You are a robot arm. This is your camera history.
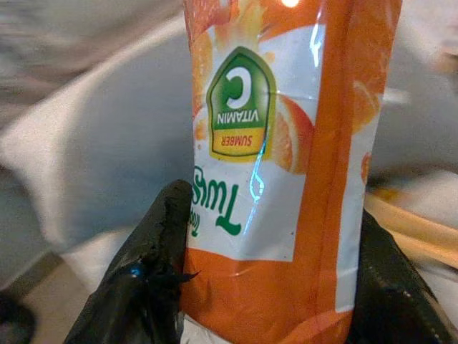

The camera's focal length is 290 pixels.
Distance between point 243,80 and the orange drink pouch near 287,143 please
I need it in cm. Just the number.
1.7
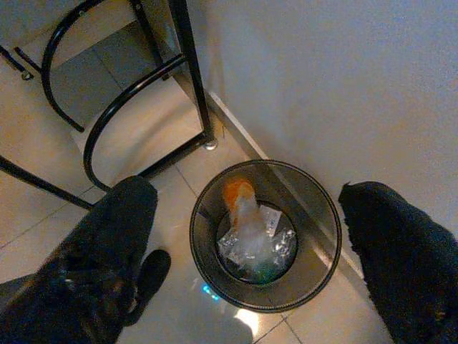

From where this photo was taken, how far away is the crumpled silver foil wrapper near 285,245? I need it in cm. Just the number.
64.4
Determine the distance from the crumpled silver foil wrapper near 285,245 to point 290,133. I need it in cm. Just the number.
27.4
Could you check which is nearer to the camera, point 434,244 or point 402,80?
point 434,244
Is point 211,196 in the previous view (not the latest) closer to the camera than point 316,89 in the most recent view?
Yes.
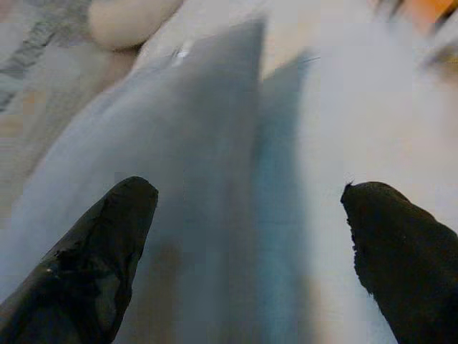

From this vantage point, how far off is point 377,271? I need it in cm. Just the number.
8.1
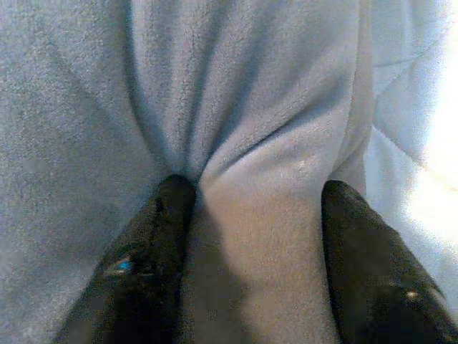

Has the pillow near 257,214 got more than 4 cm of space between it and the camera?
Yes.
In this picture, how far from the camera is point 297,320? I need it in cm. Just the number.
6.9
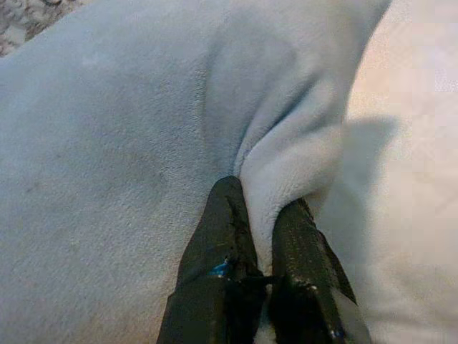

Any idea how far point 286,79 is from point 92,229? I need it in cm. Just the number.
8.2
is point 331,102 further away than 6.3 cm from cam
Yes.
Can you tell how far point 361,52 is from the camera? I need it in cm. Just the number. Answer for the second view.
26.6
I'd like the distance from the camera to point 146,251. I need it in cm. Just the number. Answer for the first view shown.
6.2
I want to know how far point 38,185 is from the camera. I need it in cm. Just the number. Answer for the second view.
51.2
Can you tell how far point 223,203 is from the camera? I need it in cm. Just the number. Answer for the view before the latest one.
8.4
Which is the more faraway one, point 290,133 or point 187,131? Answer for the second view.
point 187,131
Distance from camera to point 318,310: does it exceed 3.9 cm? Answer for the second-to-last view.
Yes.
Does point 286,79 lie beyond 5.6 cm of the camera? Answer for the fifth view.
Yes.
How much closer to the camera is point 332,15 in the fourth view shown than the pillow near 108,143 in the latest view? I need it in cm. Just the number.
2.6
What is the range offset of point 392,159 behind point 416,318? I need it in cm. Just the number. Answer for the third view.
12.0
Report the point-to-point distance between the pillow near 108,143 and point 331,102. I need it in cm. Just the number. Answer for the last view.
7.8
